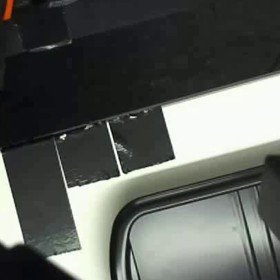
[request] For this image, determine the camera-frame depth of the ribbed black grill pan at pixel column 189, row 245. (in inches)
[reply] 19.0
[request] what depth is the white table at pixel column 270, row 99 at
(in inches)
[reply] 19.4
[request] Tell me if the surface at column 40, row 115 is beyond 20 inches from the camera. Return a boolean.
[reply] True
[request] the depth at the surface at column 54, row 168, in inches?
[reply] 18.2
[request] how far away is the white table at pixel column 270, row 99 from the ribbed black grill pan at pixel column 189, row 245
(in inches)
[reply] 5.9
